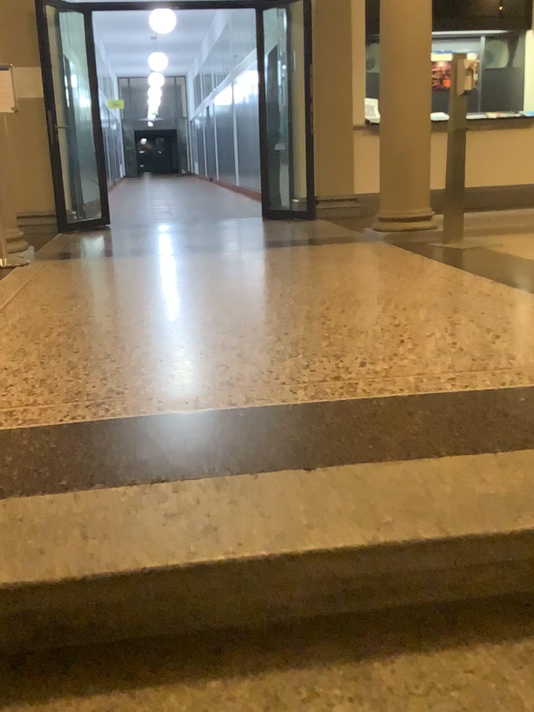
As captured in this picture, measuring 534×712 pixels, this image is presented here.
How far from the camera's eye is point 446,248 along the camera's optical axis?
4.97 m

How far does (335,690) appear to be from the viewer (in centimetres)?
127

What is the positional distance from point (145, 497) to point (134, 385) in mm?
802

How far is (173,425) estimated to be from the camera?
6.71 ft

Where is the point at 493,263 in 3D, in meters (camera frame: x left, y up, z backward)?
(-1.30, 0.53, -4.38)

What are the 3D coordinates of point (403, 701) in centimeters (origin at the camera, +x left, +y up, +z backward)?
(-22, -55, -125)

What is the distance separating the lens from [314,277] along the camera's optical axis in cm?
419

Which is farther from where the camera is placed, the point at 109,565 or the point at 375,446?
the point at 375,446

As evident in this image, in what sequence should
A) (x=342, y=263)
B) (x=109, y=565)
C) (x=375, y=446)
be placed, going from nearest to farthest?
1. (x=109, y=565)
2. (x=375, y=446)
3. (x=342, y=263)

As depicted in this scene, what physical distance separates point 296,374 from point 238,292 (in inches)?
58.0

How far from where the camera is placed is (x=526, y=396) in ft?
7.13

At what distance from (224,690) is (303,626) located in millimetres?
218

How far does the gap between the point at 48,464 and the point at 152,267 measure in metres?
3.00

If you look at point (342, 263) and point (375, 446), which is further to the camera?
point (342, 263)

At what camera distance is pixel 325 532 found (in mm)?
1466

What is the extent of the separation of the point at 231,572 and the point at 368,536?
0.26 m

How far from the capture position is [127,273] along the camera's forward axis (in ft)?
14.8

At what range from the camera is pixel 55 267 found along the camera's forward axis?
4.92 metres

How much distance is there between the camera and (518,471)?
1691 mm

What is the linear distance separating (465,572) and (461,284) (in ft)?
8.30

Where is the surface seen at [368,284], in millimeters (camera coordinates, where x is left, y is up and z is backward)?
(-522, 369, -3935)

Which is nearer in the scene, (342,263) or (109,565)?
(109,565)

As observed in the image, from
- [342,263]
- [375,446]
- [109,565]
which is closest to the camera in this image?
[109,565]
